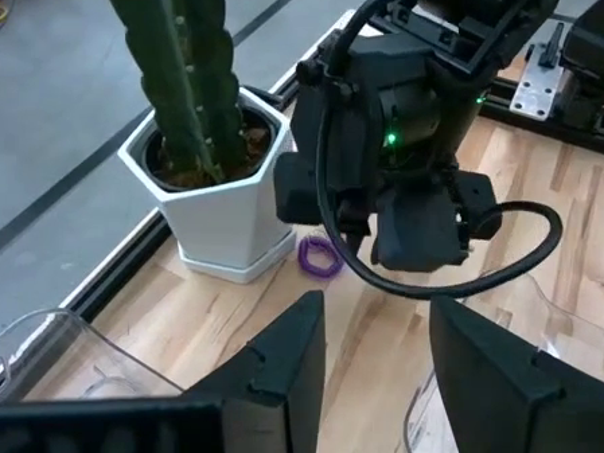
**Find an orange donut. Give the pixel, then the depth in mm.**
I don't see the orange donut anywhere in the frame.

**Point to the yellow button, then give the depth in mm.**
I'd need a view that shows the yellow button, and this one doesn't.

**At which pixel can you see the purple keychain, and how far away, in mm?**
(318, 254), 464mm

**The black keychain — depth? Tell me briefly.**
I can't see the black keychain here.

